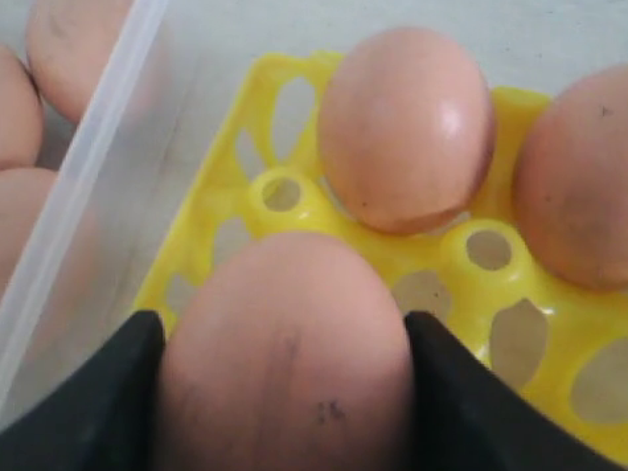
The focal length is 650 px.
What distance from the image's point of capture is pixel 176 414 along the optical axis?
0.090 m

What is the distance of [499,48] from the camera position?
22.9 centimetres

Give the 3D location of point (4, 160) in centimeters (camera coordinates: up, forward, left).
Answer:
(2.0, 17.6, 8.5)

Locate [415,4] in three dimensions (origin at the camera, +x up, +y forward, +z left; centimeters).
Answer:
(8.6, 24.0, -3.8)

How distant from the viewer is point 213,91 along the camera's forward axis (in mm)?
225

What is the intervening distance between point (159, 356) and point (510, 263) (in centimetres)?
7.6

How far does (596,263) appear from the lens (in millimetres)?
142

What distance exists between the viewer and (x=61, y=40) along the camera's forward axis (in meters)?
0.177

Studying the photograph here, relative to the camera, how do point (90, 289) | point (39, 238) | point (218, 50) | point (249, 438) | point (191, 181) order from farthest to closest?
1. point (218, 50)
2. point (191, 181)
3. point (90, 289)
4. point (39, 238)
5. point (249, 438)

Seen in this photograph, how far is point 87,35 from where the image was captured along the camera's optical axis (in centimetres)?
17.7

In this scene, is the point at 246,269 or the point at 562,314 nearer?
the point at 246,269

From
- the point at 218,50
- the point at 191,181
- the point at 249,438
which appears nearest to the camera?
the point at 249,438

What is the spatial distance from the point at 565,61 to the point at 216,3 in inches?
5.06

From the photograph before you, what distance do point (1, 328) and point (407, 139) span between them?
0.296 ft

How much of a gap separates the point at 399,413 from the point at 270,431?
0.066ft

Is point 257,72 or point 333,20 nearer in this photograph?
point 257,72

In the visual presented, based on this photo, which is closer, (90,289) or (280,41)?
(90,289)

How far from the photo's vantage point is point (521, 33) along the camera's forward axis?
0.232m

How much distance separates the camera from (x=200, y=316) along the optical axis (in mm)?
95

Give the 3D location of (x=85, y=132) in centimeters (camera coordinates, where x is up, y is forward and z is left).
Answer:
(2.3, 14.5, 5.2)

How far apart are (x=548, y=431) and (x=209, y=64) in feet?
0.598

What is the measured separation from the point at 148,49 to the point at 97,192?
4.0 centimetres

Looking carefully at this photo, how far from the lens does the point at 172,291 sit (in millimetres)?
163
